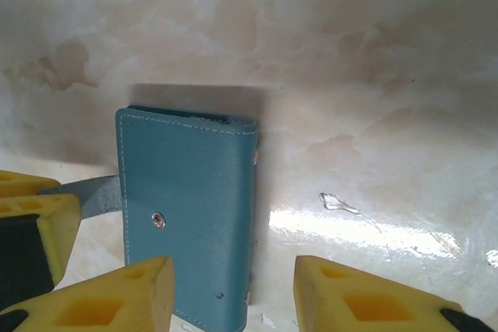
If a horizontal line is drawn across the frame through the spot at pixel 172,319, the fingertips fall above it.
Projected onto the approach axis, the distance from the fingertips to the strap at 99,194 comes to 3.2in.
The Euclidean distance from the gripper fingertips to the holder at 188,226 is 2.8in.
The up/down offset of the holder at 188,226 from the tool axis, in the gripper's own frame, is 1.3in down.
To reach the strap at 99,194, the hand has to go left.
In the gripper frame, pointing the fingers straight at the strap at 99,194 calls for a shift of 2.7in left and 1.2in down.
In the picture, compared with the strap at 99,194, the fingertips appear lower.
